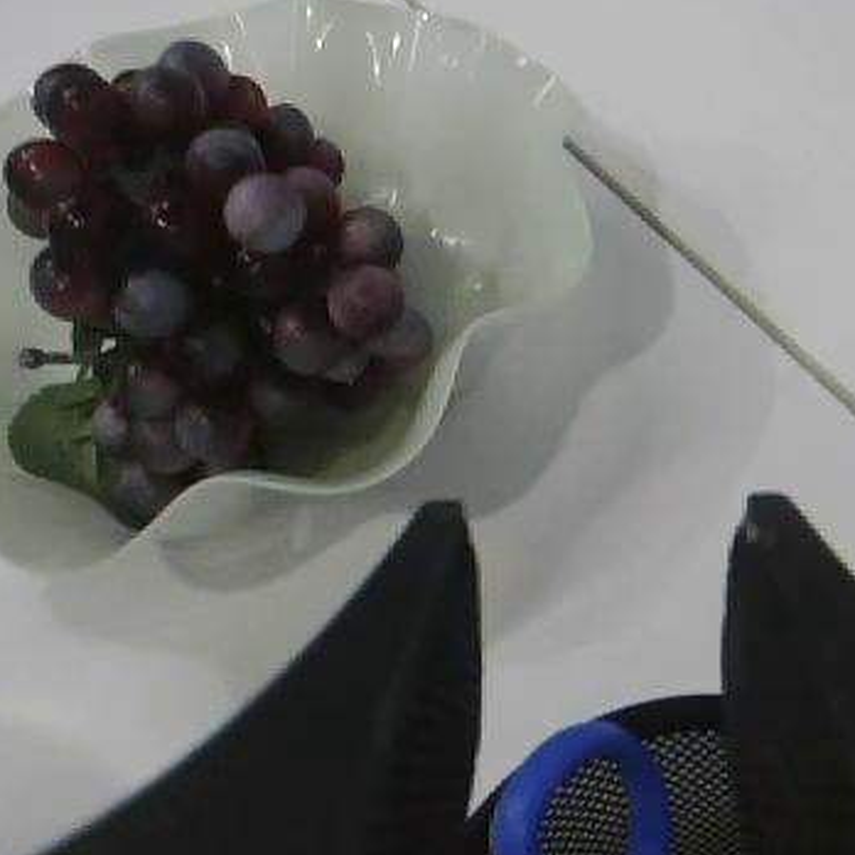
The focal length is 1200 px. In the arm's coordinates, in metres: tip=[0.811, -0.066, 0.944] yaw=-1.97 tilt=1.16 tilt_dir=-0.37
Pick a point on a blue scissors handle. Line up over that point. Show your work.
Blue scissors handle: at (578, 740)
Spot straight below the gripper: (623, 789)
Gap right in the picture ~ -0.005 m
Gap up in the picture ~ 0.004 m
Picture right, in the arm's axes = (cos(yaw), sin(yaw)) = (cos(-1.97), sin(-1.97)) = (-0.389, -0.921)
Picture up, in the arm's axes = (-sin(yaw), cos(yaw)) = (0.921, -0.389)
Move = gap right * picture right + gap up * picture up = -0.005 * (-0.389, -0.921) + 0.004 * (0.921, -0.389) = (0.006, 0.003) m
Goal = tip + move = (0.811, -0.066) + (0.006, 0.003) = (0.817, -0.063) m
Length of the move = sqrt(0.006**2 + 0.003**2) = 0.007 m
Already lined up (within 0.02 m)? 0.007 < 0.02, so yes
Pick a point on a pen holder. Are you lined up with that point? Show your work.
Pen holder: at (681, 708)
Spot straight below the gripper: (623, 789)
Gap right in the picture ~ 0.010 m
Gap up in the picture ~ 0.011 m
Picture right, in the arm's axes = (cos(yaw), sin(yaw)) = (cos(-1.97), sin(-1.97)) = (-0.389, -0.921)
Picture up, in the arm's axes = (-sin(yaw), cos(yaw)) = (0.921, -0.389)
Move = gap right * picture right + gap up * picture up = 0.010 * (-0.389, -0.921) + 0.011 * (0.921, -0.389) = (0.006, -0.013) m
Goal = tip + move = (0.811, -0.066) + (0.006, -0.013) = (0.817, -0.079) m
Length of the move = sqrt(0.006**2 + (-0.013)**2) = 0.014 m
Lined up (within 0.02 m)? 0.014 < 0.02, so yes
